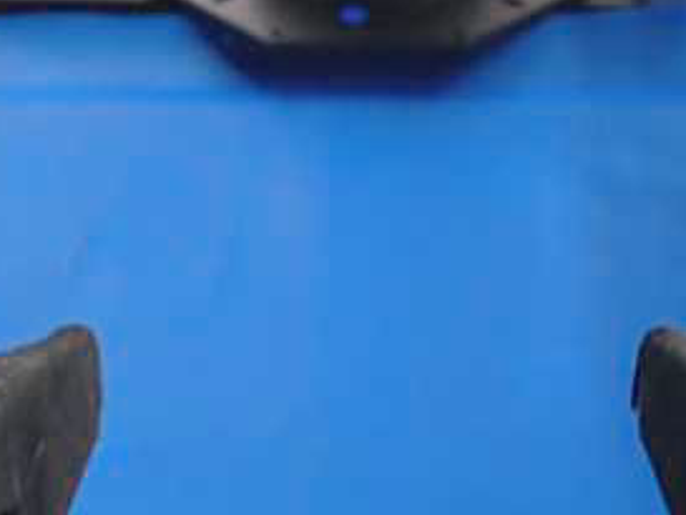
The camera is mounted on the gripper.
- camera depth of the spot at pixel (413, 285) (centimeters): 58.5
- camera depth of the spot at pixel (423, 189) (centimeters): 63.0
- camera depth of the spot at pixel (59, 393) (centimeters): 15.2
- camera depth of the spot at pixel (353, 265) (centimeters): 59.4
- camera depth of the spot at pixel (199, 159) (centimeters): 64.5
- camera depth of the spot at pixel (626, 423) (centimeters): 53.3
